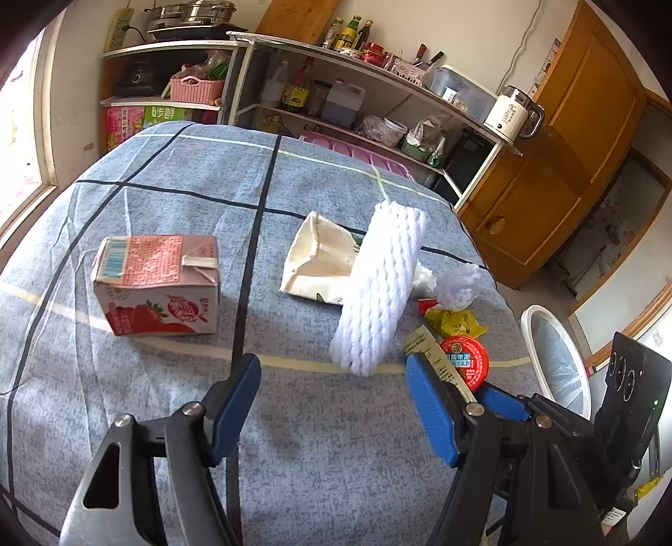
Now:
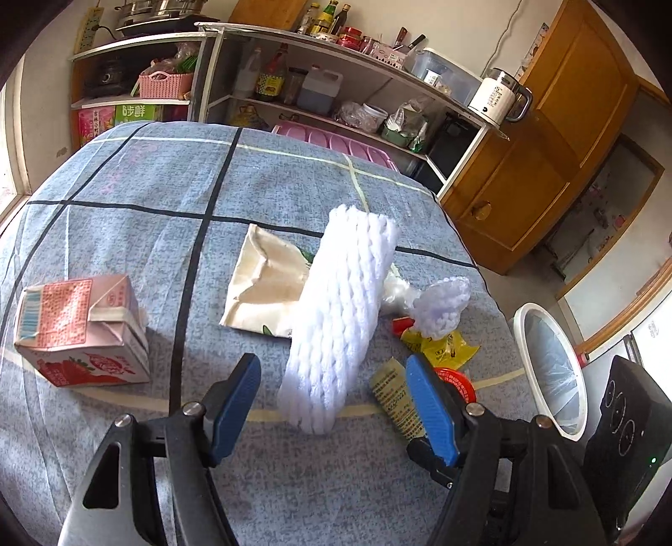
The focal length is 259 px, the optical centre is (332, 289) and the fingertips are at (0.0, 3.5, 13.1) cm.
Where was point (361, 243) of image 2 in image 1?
[401, 228]
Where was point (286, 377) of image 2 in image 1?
[336, 335]
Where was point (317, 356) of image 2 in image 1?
[356, 321]
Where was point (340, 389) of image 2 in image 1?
[375, 349]
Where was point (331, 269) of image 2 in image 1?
[378, 247]
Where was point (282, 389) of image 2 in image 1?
[331, 345]
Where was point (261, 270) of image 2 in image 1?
[316, 250]
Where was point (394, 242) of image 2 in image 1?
[424, 229]
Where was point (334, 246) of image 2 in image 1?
[380, 230]
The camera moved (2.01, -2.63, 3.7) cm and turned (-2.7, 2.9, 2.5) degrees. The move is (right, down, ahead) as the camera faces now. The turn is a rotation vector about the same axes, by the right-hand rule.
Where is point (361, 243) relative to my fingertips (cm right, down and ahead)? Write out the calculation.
Match in image 1: (401, 228)
Lens distortion: too large to triangulate
Estimated depth ≈ 11.9 cm
Right of the camera = (x − centre x) × depth ÷ focal length = (361 − 332) × 11.9 ÷ 259 = 1.3 cm
Down from the camera = (y − centre y) × depth ÷ focal length = (243 − 289) × 11.9 ÷ 259 = -2.1 cm
From the fingertips = (right, down, depth) − fingertips = (1.3, -2.1, 11.9) − (0.0, 3.5, 13.1) = (1.3, -5.6, -1.2) cm
Between the fingers? no
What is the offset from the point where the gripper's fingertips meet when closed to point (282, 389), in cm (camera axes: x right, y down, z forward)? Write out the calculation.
Match in image 1: (331, 345)
Lens distortion: too large to triangulate
Estimated depth ≈ 11.6 cm
Right of the camera ≈ -2.4 cm
Down from the camera ≈ 4.8 cm
From the fingertips = (right, down, depth) − fingertips = (-2.4, 4.8, 11.6) − (0.0, 3.5, 13.1) = (-2.4, 1.3, -1.5) cm
Between the fingers? maybe
